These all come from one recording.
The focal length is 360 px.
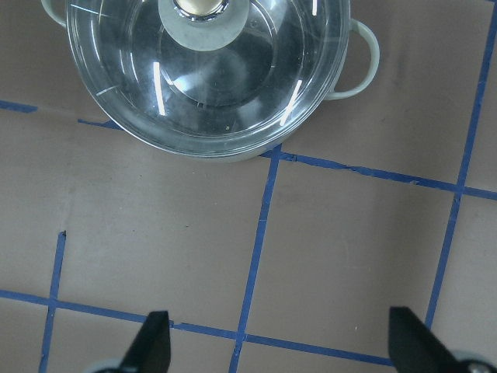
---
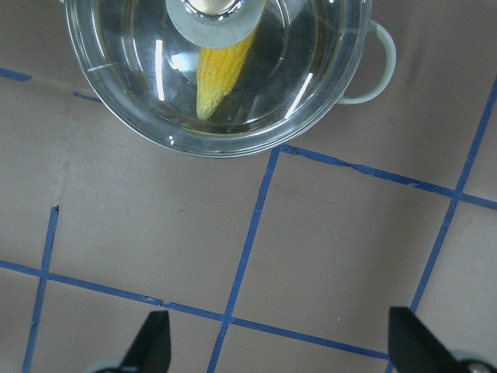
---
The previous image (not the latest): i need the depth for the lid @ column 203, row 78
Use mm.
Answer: 409
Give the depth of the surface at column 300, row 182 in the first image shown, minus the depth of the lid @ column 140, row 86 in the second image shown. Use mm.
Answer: 117
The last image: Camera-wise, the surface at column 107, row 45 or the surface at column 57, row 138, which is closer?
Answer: surface at column 107, row 45
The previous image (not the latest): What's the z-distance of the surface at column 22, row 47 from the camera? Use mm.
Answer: 441
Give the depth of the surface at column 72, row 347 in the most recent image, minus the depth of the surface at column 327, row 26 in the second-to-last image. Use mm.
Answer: 169
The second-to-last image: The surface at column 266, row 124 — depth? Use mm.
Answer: 325
